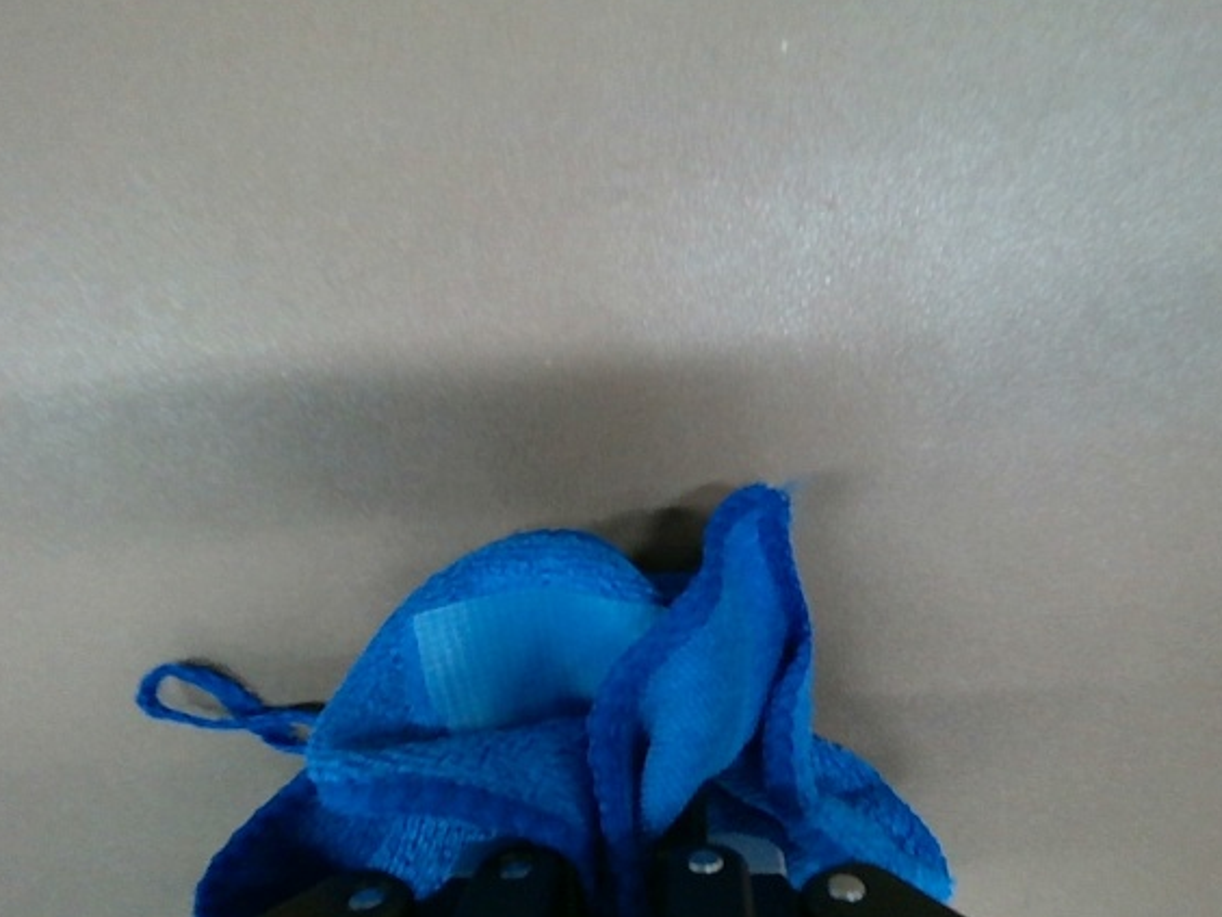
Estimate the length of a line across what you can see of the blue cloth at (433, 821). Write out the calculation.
True size ≈ 10.2 cm
Edge pixels: (195, 906), (812, 687)
Size in the image = sqrt((812 - 195)^2 + (906 - 687)^2) = 655 px
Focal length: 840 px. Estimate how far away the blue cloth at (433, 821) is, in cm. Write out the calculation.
Distance = focal length * true size / size in the image = 840 * 10.2 / 655 = 13.1 cm
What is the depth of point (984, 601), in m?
0.156
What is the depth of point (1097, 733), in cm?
16.0
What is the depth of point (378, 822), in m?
0.129
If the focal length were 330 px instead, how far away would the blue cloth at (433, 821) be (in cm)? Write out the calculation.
Distance = focal length * true size / size in the image = 330 * 10.2 / 655 = 5.1 cm
